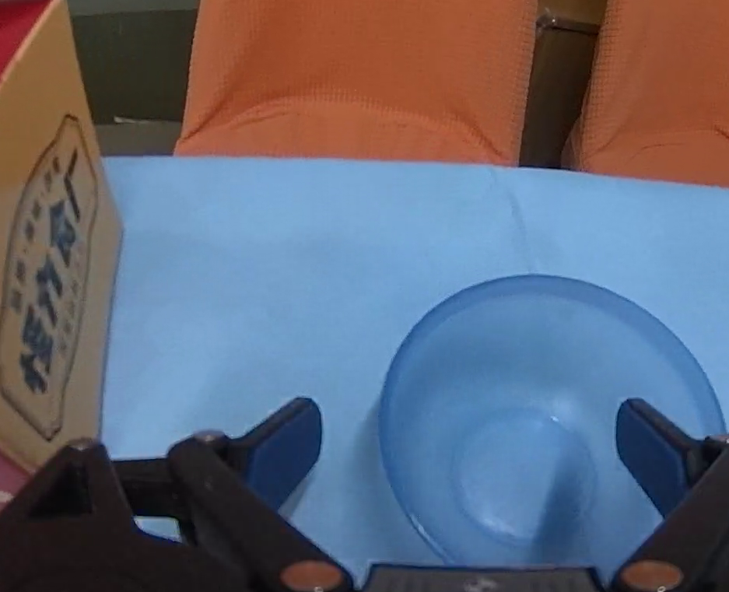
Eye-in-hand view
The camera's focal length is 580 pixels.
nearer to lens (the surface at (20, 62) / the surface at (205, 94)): the surface at (20, 62)
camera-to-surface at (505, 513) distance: 17.0cm
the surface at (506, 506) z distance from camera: 17.1cm
